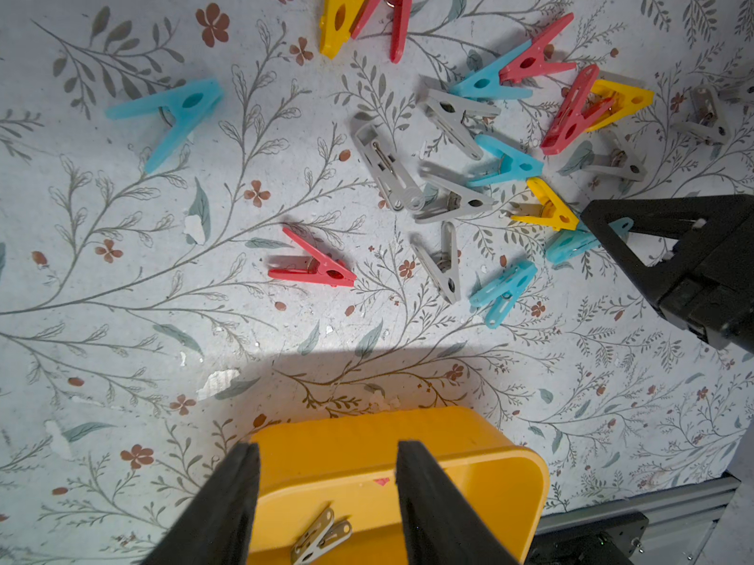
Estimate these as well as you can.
Prompt: Suppose the teal-blue clothespin seen at (x=189, y=100) is dragged straight away from the teal clothespin seen at (x=519, y=165). Which way does it move in the camera's view, left or right?
Response: left

Prompt: Which side of the teal clothespin seen at (x=519, y=165) is the inner side, facing the teal-blue clothespin seen at (x=189, y=100), in the image, left or right?
Response: left

